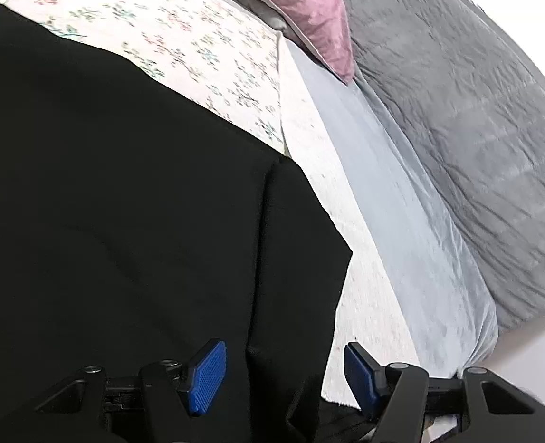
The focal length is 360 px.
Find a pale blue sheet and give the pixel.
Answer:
(391, 208)

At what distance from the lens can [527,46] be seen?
2.935ft

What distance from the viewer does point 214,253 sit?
0.200 m

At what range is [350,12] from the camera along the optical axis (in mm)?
1222

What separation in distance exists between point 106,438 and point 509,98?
1.187 meters

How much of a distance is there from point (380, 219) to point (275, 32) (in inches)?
18.39

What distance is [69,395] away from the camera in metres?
0.078

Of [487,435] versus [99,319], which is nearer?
[487,435]

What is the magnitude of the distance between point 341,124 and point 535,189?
57.9cm

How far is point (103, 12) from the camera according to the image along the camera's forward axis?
0.268m

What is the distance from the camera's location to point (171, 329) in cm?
15.6

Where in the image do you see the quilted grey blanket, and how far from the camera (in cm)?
(486, 132), 87.9 cm

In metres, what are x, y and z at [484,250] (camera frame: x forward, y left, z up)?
(0.824, -0.562, -0.060)

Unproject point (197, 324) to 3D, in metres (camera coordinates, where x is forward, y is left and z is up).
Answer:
(0.168, 0.037, -0.050)

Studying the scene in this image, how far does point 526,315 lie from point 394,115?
27.54 inches

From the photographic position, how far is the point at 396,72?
1.065m

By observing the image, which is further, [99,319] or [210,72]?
[210,72]

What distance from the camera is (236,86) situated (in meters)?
0.394

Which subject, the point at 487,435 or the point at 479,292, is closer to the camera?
the point at 487,435
